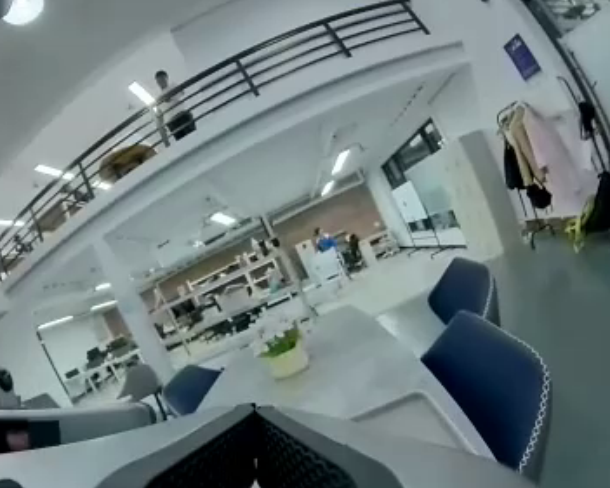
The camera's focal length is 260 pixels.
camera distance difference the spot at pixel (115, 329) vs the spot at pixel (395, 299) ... 1.5m.
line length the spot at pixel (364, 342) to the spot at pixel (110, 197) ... 3.4m.
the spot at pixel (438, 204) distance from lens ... 5.2m.
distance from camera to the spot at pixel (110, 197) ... 2.7m.
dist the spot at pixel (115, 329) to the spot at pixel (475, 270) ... 7.5m.
